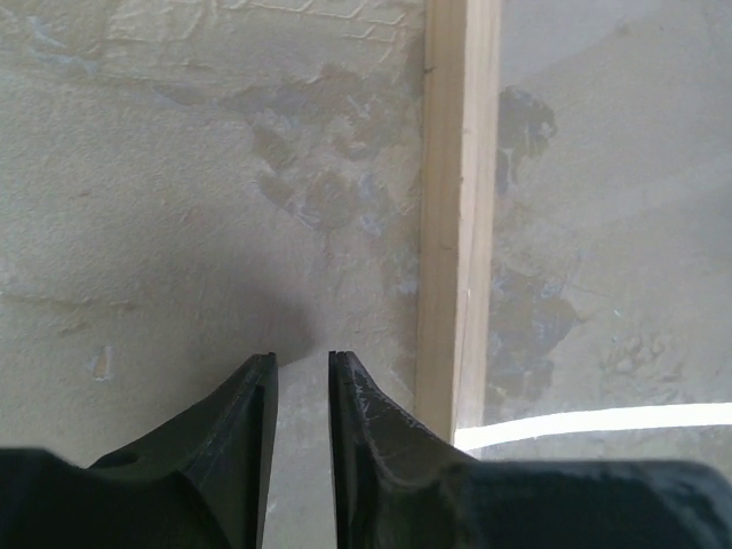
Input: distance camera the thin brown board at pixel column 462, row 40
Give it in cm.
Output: 16.0 cm
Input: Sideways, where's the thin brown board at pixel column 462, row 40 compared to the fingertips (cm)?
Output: Right: 5.1 cm
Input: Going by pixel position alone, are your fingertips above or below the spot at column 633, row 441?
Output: Above
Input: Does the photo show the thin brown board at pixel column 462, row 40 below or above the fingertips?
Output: Above
